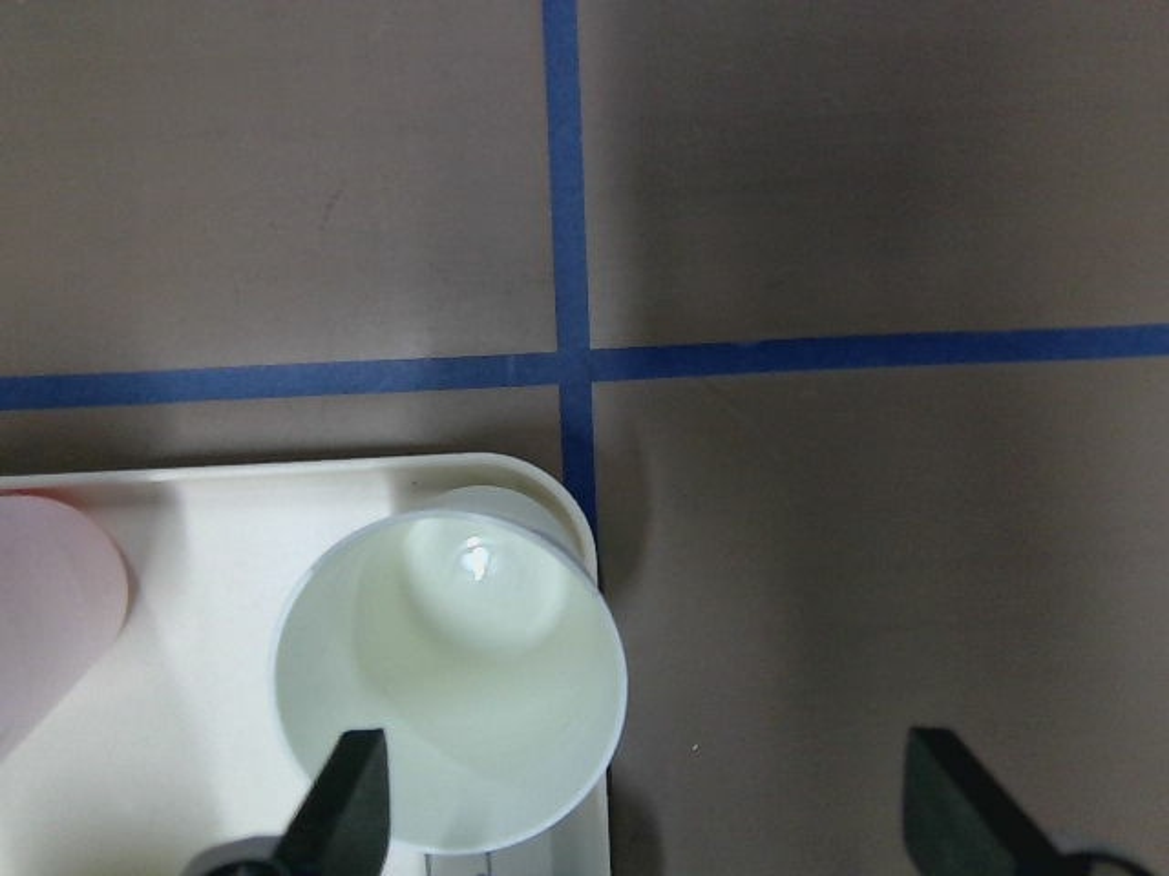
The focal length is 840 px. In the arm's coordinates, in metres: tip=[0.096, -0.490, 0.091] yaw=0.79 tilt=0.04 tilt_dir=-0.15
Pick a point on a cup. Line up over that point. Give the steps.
Cup: pixel (452, 628)
Going straight down, the gripper lands at: (622, 587)
Offset right in the picture: about -0.052 m
Offset up in the picture: about -0.012 m
Picture right, in the arm's axes = (cos(yaw), sin(yaw)) = (cos(0.79), sin(0.79)) = (0.704, 0.710)
Picture up, in the arm's axes = (-sin(yaw), cos(yaw)) = (-0.710, 0.704)
Move = offset right * picture right + offset up * picture up = -0.052 * (0.704, 0.710) + (-0.012) * (-0.710, 0.704) = (-0.028, -0.045) m
Target = tip + move = (0.096, -0.490) + (-0.028, -0.045) = (0.068, -0.535) m
Length of the move = sqrt((-0.028)^2 + (-0.045)^2) = 0.053 m
Lined up before the move (within 0.02 m)? 0.053 >= 0.02, so no
